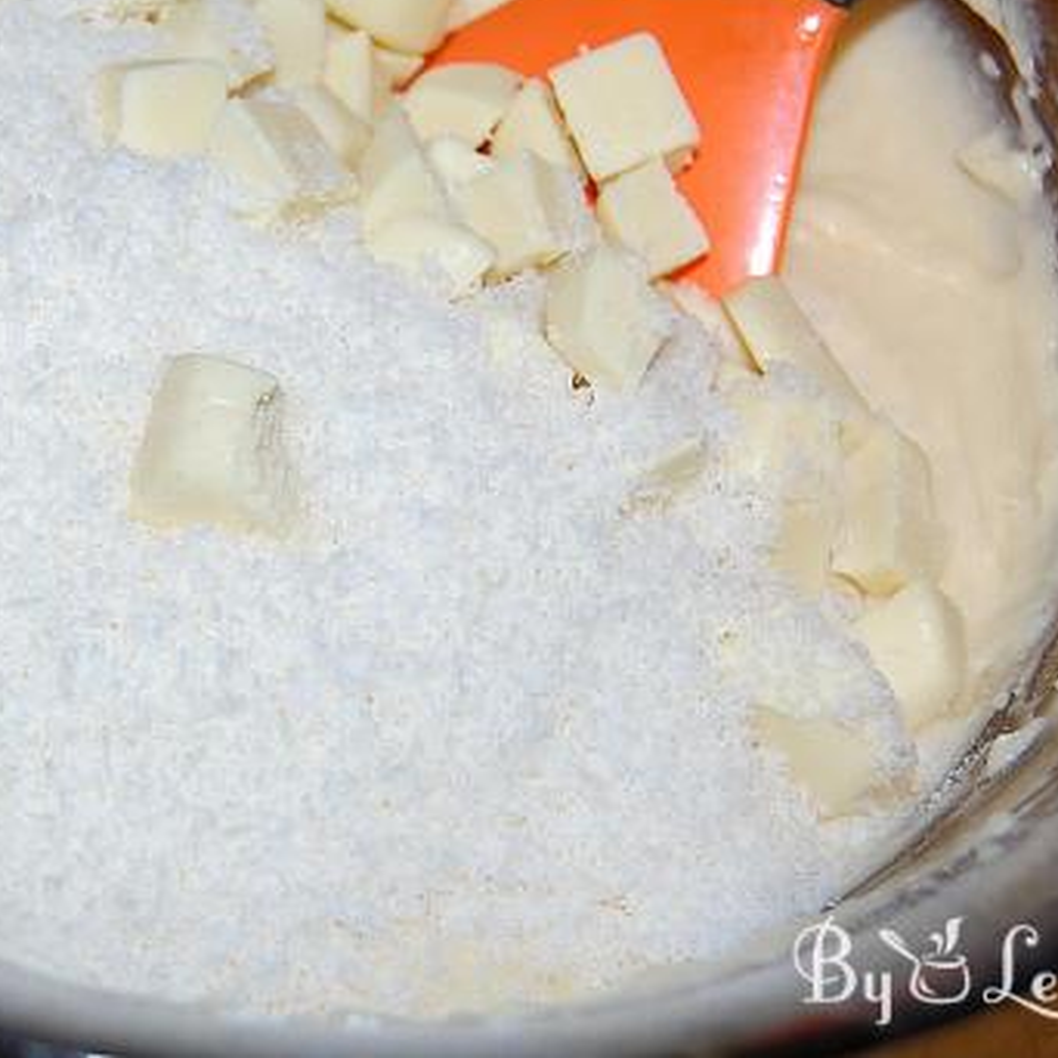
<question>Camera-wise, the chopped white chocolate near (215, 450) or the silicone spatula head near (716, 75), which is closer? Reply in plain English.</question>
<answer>Comparing how far the chopped white chocolate near (215, 450) and the silicone spatula head near (716, 75) are from the camera, the nearer is the chopped white chocolate.</answer>
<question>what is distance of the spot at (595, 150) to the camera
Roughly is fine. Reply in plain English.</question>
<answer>The spot at (595, 150) appears at a camera distance of 411 millimetres.</answer>
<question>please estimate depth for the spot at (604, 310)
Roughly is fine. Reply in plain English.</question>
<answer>The camera is separated from the spot at (604, 310) by 386 millimetres.</answer>
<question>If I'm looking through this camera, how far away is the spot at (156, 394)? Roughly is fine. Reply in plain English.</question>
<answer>The range from the camera to the spot at (156, 394) is 366 millimetres.</answer>
